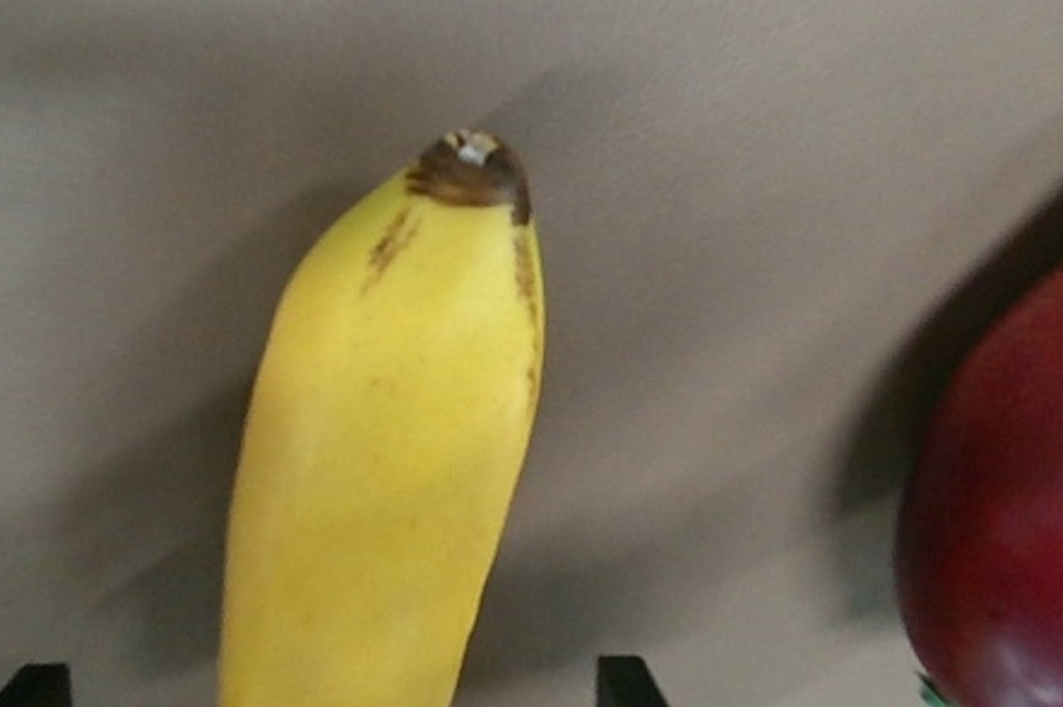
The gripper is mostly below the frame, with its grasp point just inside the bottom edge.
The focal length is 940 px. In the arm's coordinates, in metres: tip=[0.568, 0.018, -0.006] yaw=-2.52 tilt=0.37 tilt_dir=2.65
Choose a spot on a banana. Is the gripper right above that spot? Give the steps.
Banana: at (378, 539)
Going straight down, the gripper lands at: (338, 685)
Offset right in the picture ≈ 0.004 m
Offset up in the picture ≈ 0.051 m
Picture right, in the arm's axes = (cos(yaw), sin(yaw)) = (cos(-2.52), sin(-2.52)) = (-0.813, -0.582)
Picture up, in the arm's axes = (-sin(yaw), cos(yaw)) = (0.582, -0.813)
Move = offset right × picture right + offset up × picture up = 0.004 × (-0.813, -0.582) + 0.051 × (0.582, -0.813) = (0.026, -0.044) m
Goal = tip + move = (0.568, 0.018) + (0.026, -0.044) = (0.594, -0.026) m
Distance to move = √(0.026² + (-0.044)²) = 0.051 m
Lined up (within 0.02 m)? 0.051 ≥ 0.02, so no
